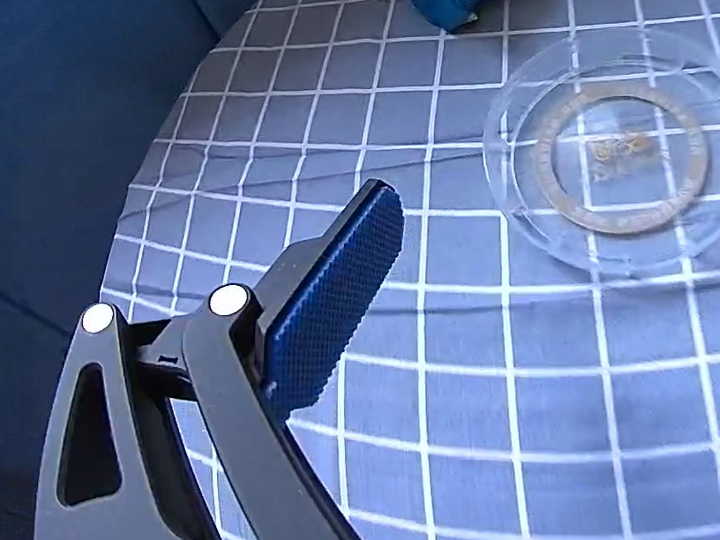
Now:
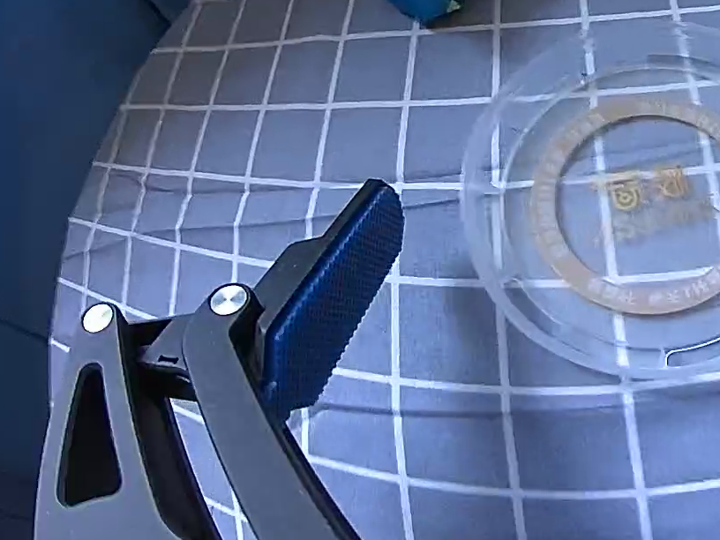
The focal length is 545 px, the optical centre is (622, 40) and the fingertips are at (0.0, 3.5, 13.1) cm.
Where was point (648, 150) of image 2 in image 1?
[619, 119]
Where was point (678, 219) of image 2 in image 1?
[641, 167]
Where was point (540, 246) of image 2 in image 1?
[539, 185]
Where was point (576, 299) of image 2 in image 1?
[564, 222]
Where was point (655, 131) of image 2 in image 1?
[625, 106]
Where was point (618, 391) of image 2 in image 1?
[589, 288]
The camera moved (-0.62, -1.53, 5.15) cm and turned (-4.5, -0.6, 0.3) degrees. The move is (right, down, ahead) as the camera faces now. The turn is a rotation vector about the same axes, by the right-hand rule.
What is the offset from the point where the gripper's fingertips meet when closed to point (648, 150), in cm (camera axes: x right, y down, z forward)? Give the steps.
Match in image 1: (619, 119)
Lens distortion: small
With the camera's turn undone = (619, 119) rotated by (4.5, 0.6, -0.3) degrees = (625, 76)
Shift in y = 76 - 150 = -74 px
Pixels from centre = 76 - 40 = 36 px
Depth = (focal length * move down - pixels from centre * move ahead) / shift = (545 * (-1.53) - 36 * 5.15) / (-74) = (-833.85 - 185.4) / (-74) = -1019.25 / (-74) = 13.8 cm
Right of the camera = (x - centre x) * depth / focal length = (648 - 622) * 13.8 / 545 = 0.7 cm
Down from the camera = (y - centre y) * depth / focal length = (150 - 40) * 13.8 / 545 = 2.8 cm
Offset = (right, down, depth) - fingertips = (0.7, 2.8, 13.8) - (0.0, 3.5, 13.1) = (0.7, -0.7, 0.7) cm
Between the fingers? maybe
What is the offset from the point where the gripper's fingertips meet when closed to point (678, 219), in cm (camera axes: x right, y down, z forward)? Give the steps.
Match in image 1: (641, 167)
Lens distortion: small
With the camera's turn undone = (641, 167) rotated by (4.5, 0.6, -0.3) degrees = (647, 123)
Shift in y = 123 - 219 = -96 px
Pixels from centre = 123 - 40 = 83 px
Depth = (focal length * move down - pixels from centre * move ahead) / shift = (545 * (-1.53) - 83 * 5.15) / (-96) = (-833.85 - 427.45) / (-96) = -1261.3 / (-96) = 13.1 cm
Right of the camera ≈ 1.4 cm
Down from the camera ≈ 4.5 cm
Offset = (right, down, depth) - fingertips = (1.4, 4.5, 13.1) - (0.0, 3.5, 13.1) = (1.4, 1.0, 0.0) cm
Between the fingers? yes
